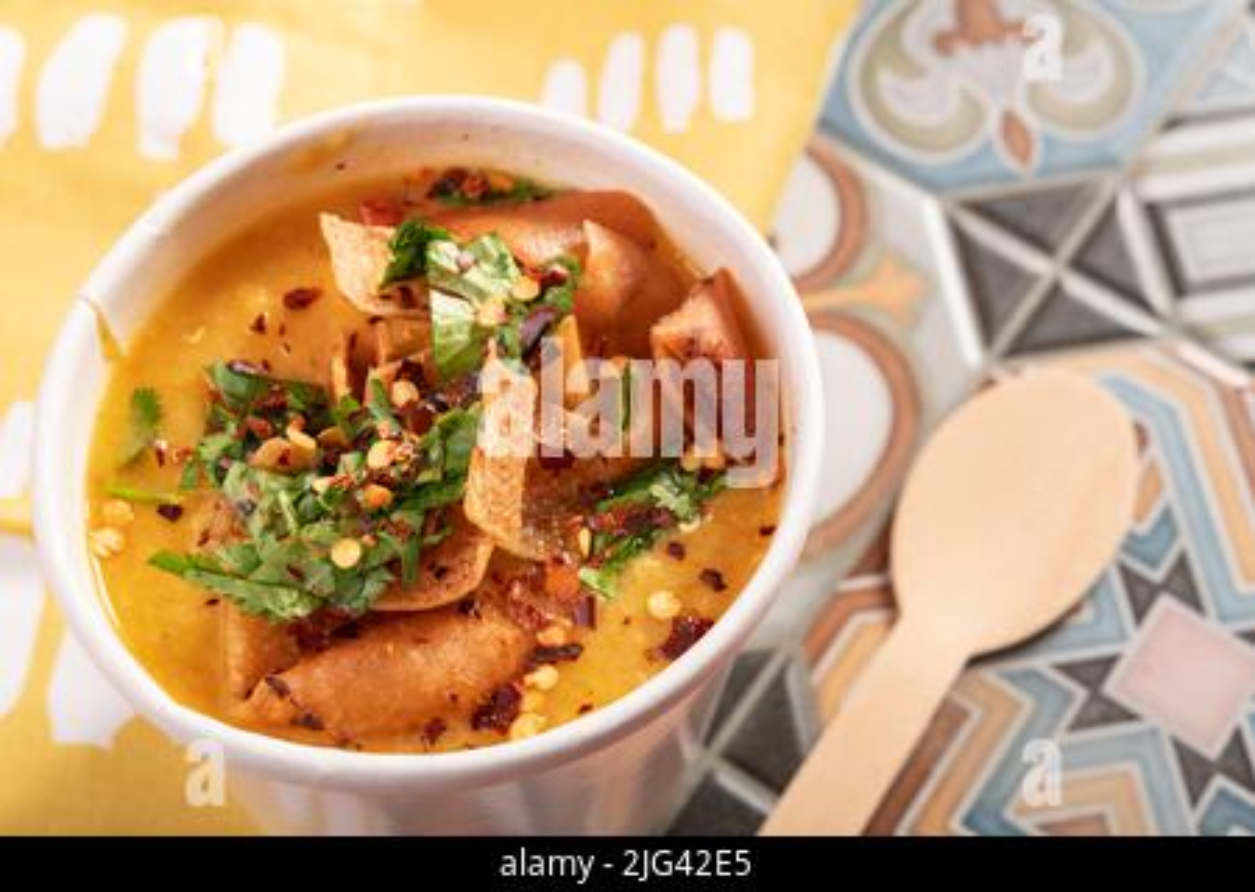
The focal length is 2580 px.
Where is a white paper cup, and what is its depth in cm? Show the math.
Location: (508, 773)
Endpoints: (313, 121), (536, 829)
Apparent size = √((536 − 313)² + (829 − 121)²) = 742 px
Physical size ≈ 10.4 cm
Depth = focal length × physical size / apparent size = 2580 × 10.4 / 742 = 36.2 cm
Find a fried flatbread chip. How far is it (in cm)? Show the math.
Location: (394, 675)
Endpoints: (244, 714), (531, 636)
Apparent size = √((531 − 244)² + (714 − 636)²) = 297 px
Physical size ≈ 3.9 cm
Depth = focal length × physical size / apparent size = 2580 × 3.9 / 297 = 33.9 cm
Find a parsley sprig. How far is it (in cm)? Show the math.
Location: (319, 497)
Endpoints: (151, 558), (469, 461)
Apparent size = √((469 − 151)² + (558 − 461)²) = 332 px
Physical size ≈ 4.4 cm
Depth = focal length × physical size / apparent size = 2580 × 4.4 / 332 = 34.2 cm
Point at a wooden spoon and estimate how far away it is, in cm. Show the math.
Location: (974, 572)
Endpoints: (807, 829), (1097, 388)
Apparent size = √((1097 − 807)² + (829 − 388)²) = 528 px
Physical size ≈ 9.0 cm
Depth = focal length × physical size / apparent size = 2580 × 9.0 / 528 = 44.0 cm
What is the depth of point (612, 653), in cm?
34.4
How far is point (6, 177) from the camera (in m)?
0.43
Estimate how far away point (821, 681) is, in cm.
44.3
